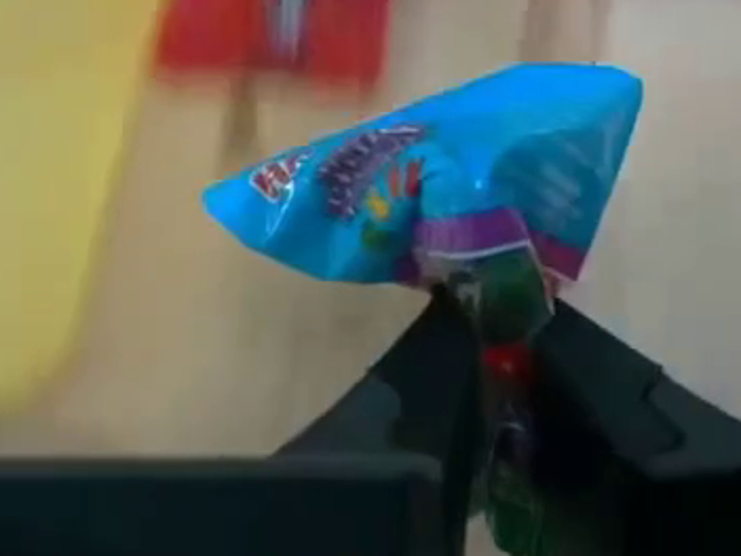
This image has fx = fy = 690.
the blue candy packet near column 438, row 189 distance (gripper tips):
3 centimeters.
